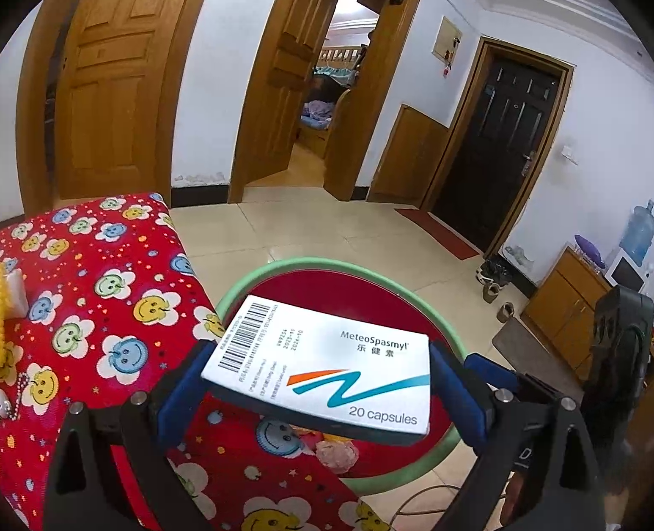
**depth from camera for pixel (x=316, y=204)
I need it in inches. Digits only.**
71.0

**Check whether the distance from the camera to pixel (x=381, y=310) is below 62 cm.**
Yes.

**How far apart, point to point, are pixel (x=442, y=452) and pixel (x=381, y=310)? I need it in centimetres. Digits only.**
19.6

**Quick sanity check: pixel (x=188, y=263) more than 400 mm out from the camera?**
No.

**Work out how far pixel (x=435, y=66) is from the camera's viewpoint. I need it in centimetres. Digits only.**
152.2

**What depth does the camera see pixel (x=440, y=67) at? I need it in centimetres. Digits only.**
154.6

